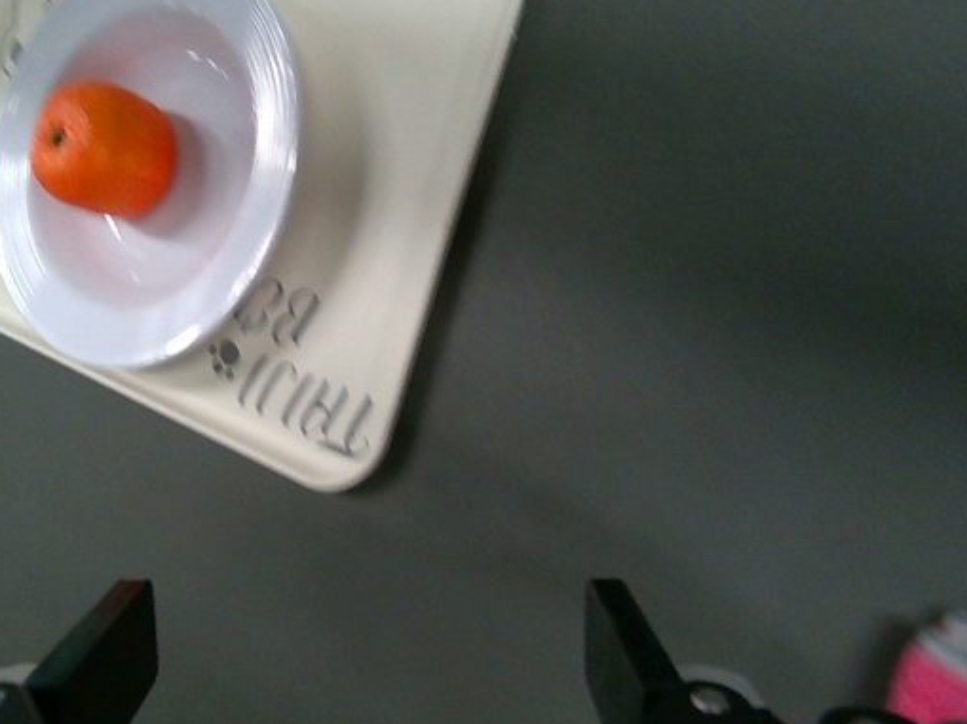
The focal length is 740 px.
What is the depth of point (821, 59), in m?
0.271
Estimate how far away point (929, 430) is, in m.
0.250
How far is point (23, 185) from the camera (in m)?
0.440
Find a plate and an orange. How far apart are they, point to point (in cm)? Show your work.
Plate: pixel (168, 19), depth ~ 40.5 cm
Orange: pixel (105, 152), depth ~ 36.5 cm
Offset in the image plane ~ 8.6 cm
Depth offset = 40.5 - 36.5 = 4.0 cm
Distance = sqrt(offset in the image plane**2 + depth offset**2) = sqrt(8.6**2 + 4.0**2) = 9.5 cm
